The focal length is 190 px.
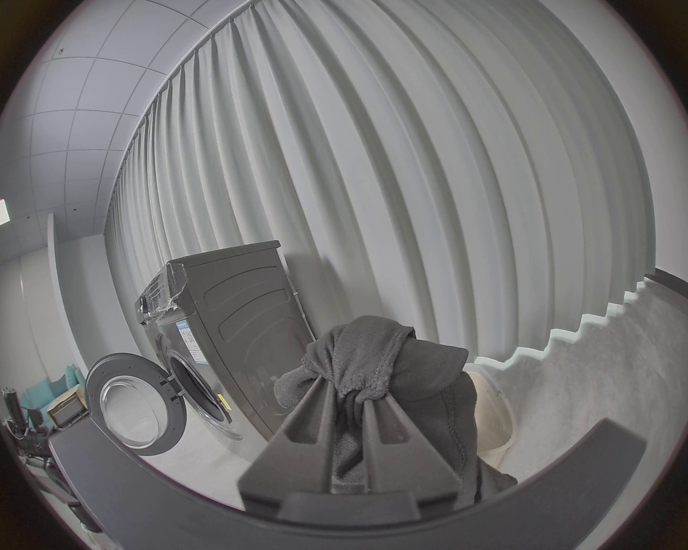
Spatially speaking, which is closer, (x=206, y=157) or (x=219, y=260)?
(x=219, y=260)

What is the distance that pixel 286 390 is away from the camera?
0.286 ft

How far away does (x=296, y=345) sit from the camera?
0.623 meters

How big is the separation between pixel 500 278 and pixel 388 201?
53.0 cm

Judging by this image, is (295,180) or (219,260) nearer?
(219,260)

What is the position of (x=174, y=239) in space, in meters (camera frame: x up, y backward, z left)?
(0.260, -1.052, 1.251)

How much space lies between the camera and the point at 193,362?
0.369 metres

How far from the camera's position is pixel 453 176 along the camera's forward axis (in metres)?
0.597

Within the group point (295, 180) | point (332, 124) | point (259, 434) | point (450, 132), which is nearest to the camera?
point (259, 434)

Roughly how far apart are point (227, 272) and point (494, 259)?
897 millimetres

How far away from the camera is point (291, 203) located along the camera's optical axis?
31.61 inches

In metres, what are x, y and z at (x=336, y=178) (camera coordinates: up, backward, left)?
(0.408, -0.740, 0.036)

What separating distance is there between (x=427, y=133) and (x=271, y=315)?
2.896 ft

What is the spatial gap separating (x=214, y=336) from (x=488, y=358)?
1.065 meters

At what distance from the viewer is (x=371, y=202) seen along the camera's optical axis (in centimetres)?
68.7

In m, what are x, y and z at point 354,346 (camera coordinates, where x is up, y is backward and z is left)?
(-0.035, -0.087, -0.005)

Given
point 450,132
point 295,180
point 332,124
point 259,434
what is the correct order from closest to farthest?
point 259,434 < point 450,132 < point 332,124 < point 295,180

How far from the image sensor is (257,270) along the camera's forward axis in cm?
55.4

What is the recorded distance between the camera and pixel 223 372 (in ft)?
1.156

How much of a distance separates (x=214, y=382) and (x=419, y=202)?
0.850 m

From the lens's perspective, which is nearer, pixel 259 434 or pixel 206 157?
pixel 259 434

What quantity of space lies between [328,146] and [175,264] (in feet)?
2.421

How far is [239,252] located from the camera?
505 mm
